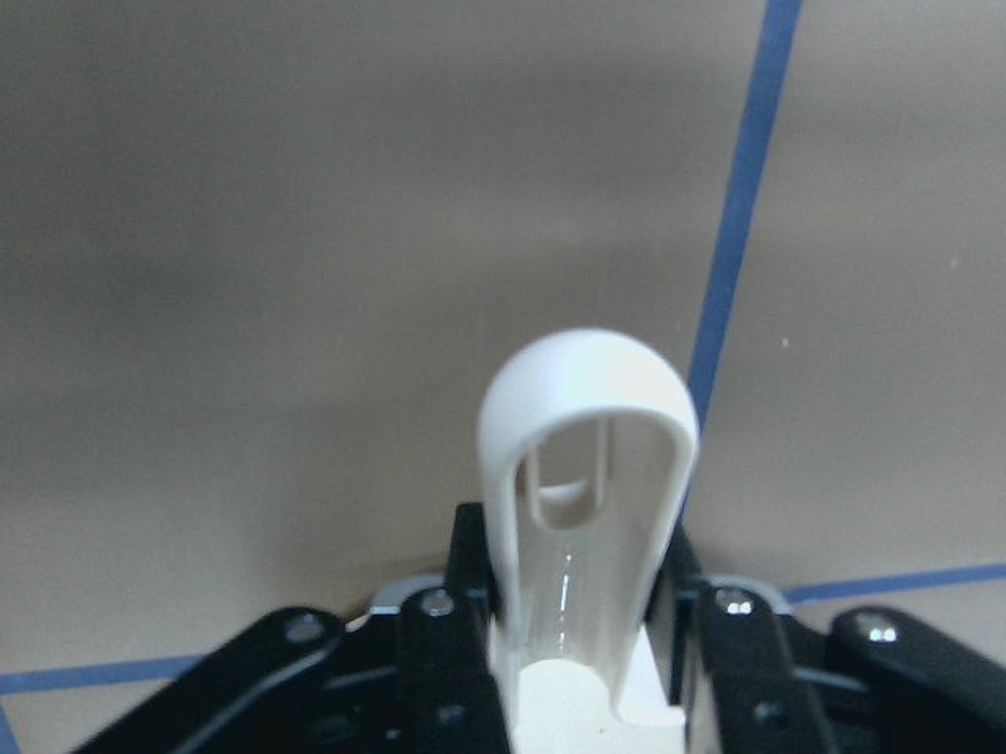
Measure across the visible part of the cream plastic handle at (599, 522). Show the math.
Actual span ≈ 3.5 cm
Edge pixels: (487, 530), (677, 517)
Apparent span = sqrt((677 - 487)^2 + (530 - 517)^2) = 190 px
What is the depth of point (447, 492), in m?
0.245
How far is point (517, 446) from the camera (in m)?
0.120
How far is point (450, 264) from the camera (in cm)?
20.9
